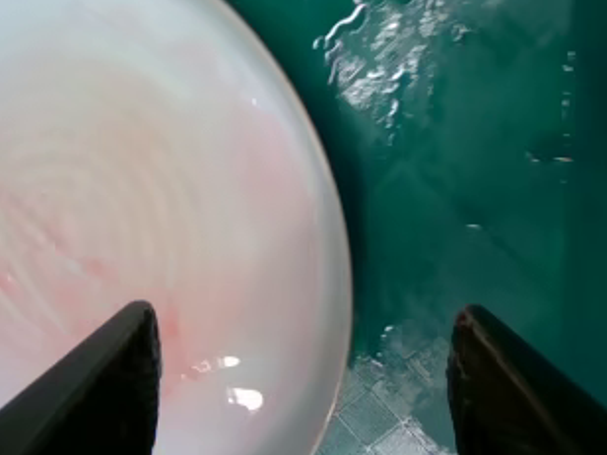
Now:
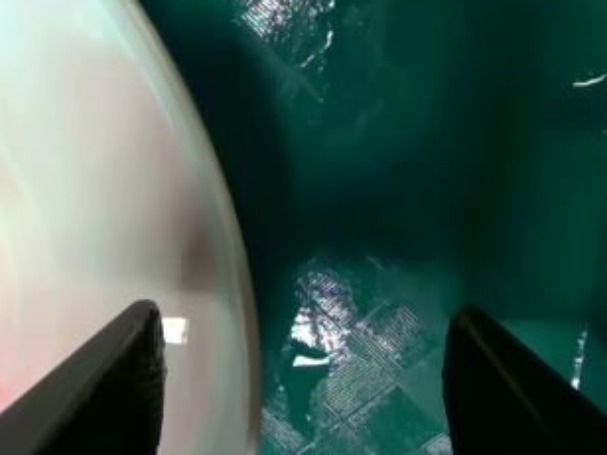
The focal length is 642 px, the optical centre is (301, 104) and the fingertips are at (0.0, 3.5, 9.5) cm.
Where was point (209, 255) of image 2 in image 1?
[320, 239]
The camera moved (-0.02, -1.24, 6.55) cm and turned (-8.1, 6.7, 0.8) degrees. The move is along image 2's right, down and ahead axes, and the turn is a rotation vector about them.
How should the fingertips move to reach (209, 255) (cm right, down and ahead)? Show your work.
Same point in image 1: (320, 239)
Lens distortion: small
Corrected for the turn = (320, 239) rotated by (8.1, -6.7, -0.8) degrees = (246, 147)
Shift in y = 147 − 255 = -108 px
Pixels from centre = 147 − 104 = 43 px
Depth = (focal length × move down − pixels from centre × move ahead) ÷ shift = (642 × (-1.24) − 43 × 6.55) ÷ (-108) = (-796.08 − 281.65) ÷ (-108) = -1077.73 ÷ (-108) = 10.0 cm
Right of the camera = (x − centre x) × depth ÷ focal length = (209 − 301) × 10.0 ÷ 642 = -1.4 cm
Down from the camera = (y − centre y) × depth ÷ focal length = (255 − 104) × 10.0 ÷ 642 = 2.4 cm
Offset = (right, down, depth) − fingertips = (-1.4, 2.4, 10.0) − (0.0, 3.5, 9.5) = (-1.4, -1.1, 0.5) cm
If I closed now, would that point be between the fingertips? maybe
